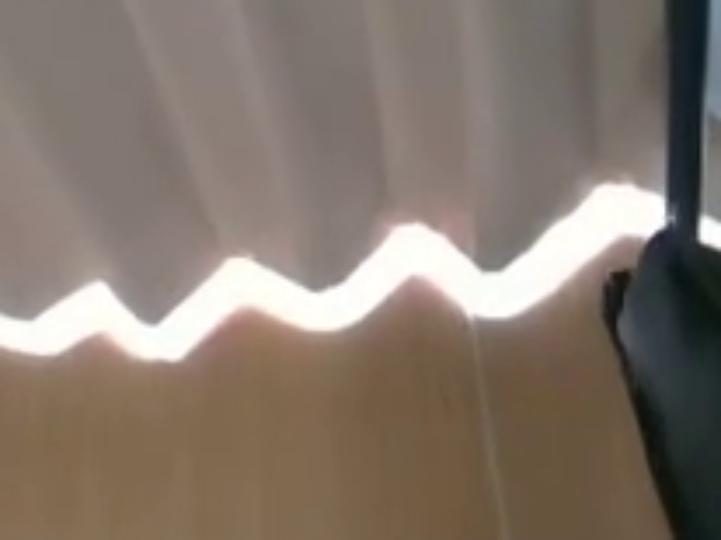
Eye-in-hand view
<question>Give the depth of the surface at (471, 200) relative to the camera. (in cm) Round it.</question>
<answer>108 centimetres.</answer>
<question>Where along the depth axis is the surface at (50, 447), counting from the camera (cm)? Round it.</question>
<answer>112 centimetres.</answer>
<question>Estimate how far from the lens the surface at (273, 221) is. (in cm) Round it.</question>
<answer>107 centimetres.</answer>
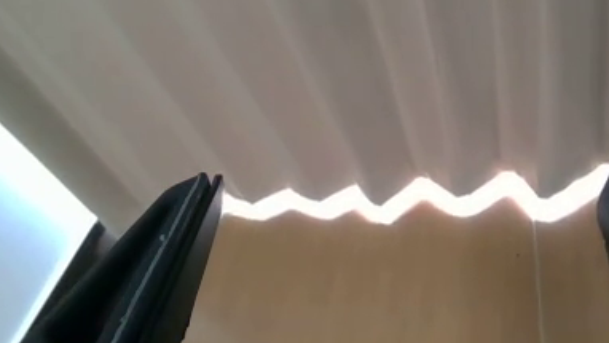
<question>Give the depth of the surface at (330, 251) relative to the camera. (in cm) Round it.</question>
<answer>109 centimetres.</answer>
<question>Where along the depth axis is the surface at (281, 171), counting from the camera (cm)? Round it.</question>
<answer>108 centimetres.</answer>
<question>Estimate how far from the lens the surface at (437, 252) is. (in cm) Round it.</question>
<answer>98 centimetres.</answer>
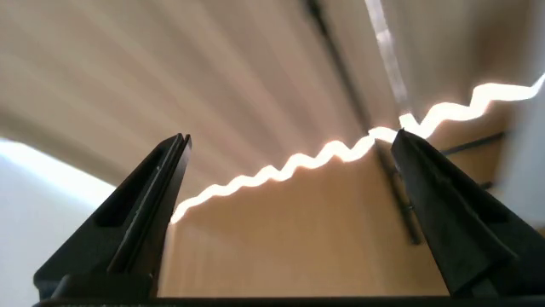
<question>Give the depth of the surface at (282, 122) relative to the camera. (in cm) Round it.</question>
<answer>104 centimetres.</answer>
<question>Where along the depth axis is the surface at (362, 22), counting from the camera (cm)? Round it.</question>
<answer>75 centimetres.</answer>
<question>Estimate how far from the lens the surface at (91, 165) is. (in cm) Round it.</question>
<answer>116 centimetres.</answer>
